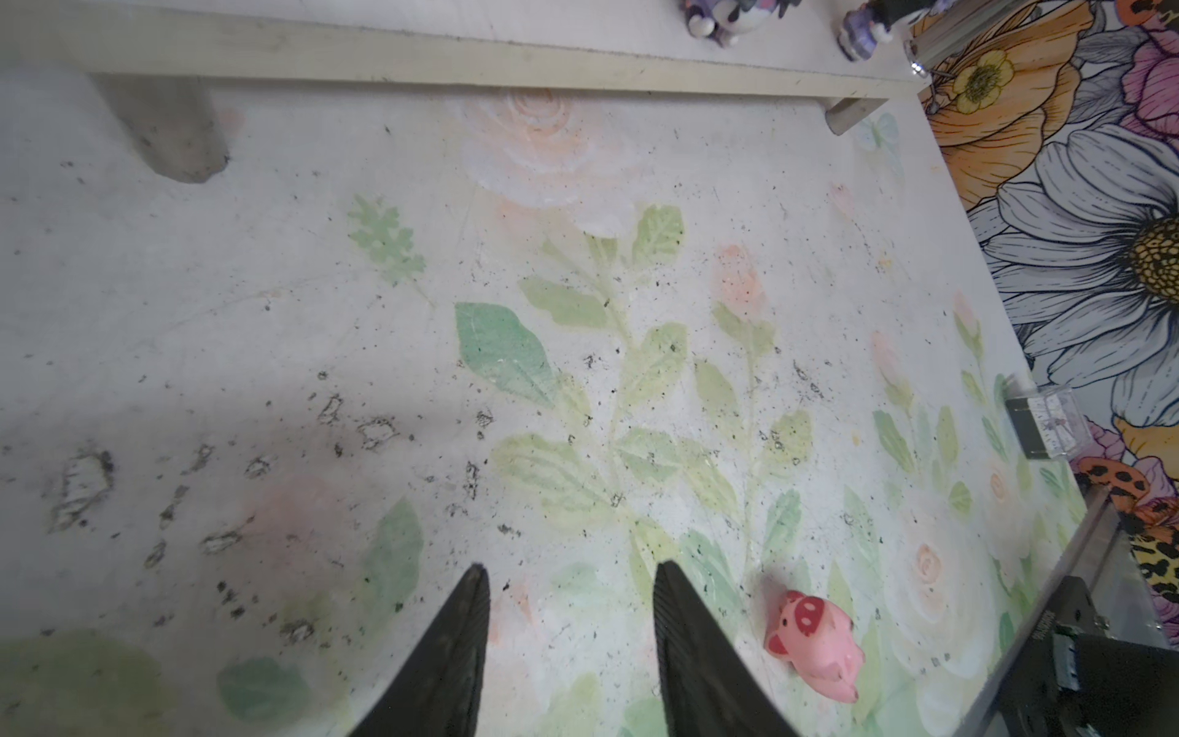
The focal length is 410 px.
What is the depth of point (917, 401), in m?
0.327
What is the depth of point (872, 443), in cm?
28.3
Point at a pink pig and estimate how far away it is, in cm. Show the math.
Position in the image: (808, 640)
Edge pixels: (806, 683), (837, 606)
Size in the image = √((837 - 806)² + (683 - 606)²) = 83 px
Actual size ≈ 3.5 cm
Distance = focal length · actual size / size in the image = 410 · 3.5 / 83 = 17.3 cm
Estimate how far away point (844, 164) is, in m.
0.370
